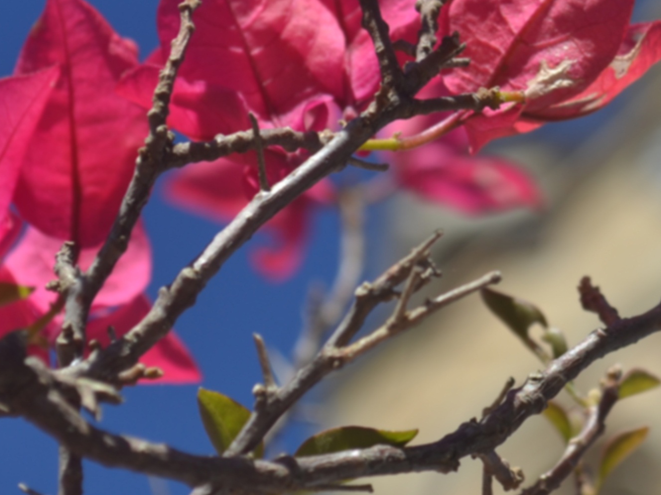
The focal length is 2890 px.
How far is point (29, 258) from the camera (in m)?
0.539
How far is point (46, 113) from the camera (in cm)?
51.6
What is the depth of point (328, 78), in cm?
52.0
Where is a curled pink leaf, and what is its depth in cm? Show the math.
Position in the image: (80, 122)
Endpoints: (77, 241), (80, 0)
Apparent size = sqrt((80 - 77)**2 + (241 - 0)**2) = 241 px
Actual size ~ 4.3 cm
Distance = focal length * actual size / apparent size = 2890 * 4.3 / 241 = 51.6 cm
